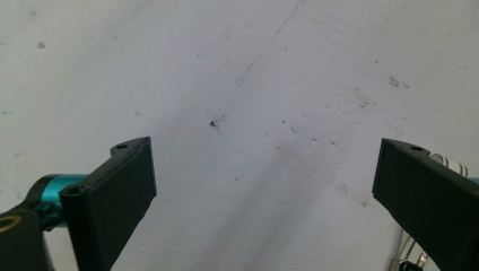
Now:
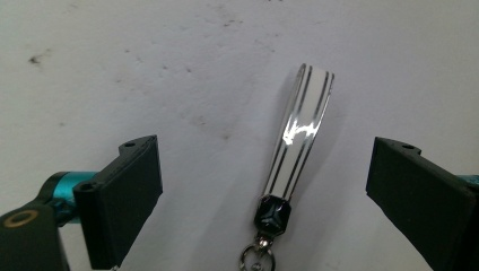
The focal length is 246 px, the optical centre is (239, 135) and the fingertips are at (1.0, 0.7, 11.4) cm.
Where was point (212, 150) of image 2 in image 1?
[354, 215]
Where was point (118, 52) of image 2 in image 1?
[276, 122]
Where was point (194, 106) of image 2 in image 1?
[339, 175]
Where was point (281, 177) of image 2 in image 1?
[417, 246]
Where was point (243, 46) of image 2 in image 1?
[376, 126]
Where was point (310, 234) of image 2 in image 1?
out of view
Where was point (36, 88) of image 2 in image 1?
[216, 148]
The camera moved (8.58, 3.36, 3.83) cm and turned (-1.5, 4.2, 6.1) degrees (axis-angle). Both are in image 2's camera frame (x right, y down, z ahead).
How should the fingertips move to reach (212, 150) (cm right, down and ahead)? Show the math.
Match in image 1: (354, 215)
Lens distortion: small
Corrected for the turn = (354, 215) rotated by (1.5, -4.2, -6.1) degrees = (339, 194)
Parallax in x = 339 - 212 = 127 px
Pixels from centre = 339 - 239 = 100 px
Depth = (focal length * move right - pixels from centre * move ahead) / parallax = (246 * 8.58 - 100 * 3.83) / 127 = (2110.68 - 383) / 127 = 1727.68 / 127 = 13.6 cm
Right of the camera = (x - centre x) * depth / focal length = (212 - 239) * 13.6 / 246 = -1.5 cm
Down from the camera = (y - centre y) * depth / focal length = (150 - 135) * 13.6 / 246 = 0.8 cm
From the fingertips = (right, down, depth) - fingertips = (-1.5, 0.8, 13.6) - (1.0, 0.7, 11.4) = (-2.5, 0.1, 2.2) cm
Between the fingers? no
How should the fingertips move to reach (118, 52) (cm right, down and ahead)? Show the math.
Match in image 1: (276, 122)
Lens distortion: small
Corrected for the turn = (276, 122) rotated by (1.5, -4.2, -6.1) degrees = (256, 113)
Parallax in x = 256 - 118 = 138 px
Pixels from centre = 256 - 239 = 17 px
Depth = (focal length * move right - pixels from centre * move ahead) / parallax = (246 * 8.58 - 17 * 3.83) / 138 = (2110.68 - 65.11) / 138 = 2045.57 / 138 = 14.8 cm
Right of the camera = (x - centre x) * depth / focal length = (118 - 239) * 14.8 / 246 = -7.3 cm
Down from the camera = (y - centre y) * depth / focal length = (52 - 135) * 14.8 / 246 = -5.0 cm
From the fingertips = (right, down, depth) - fingertips = (-7.3, -5.0, 14.8) - (1.0, 0.7, 11.4) = (-8.3, -5.7, 3.4) cm
Between the fingers? no
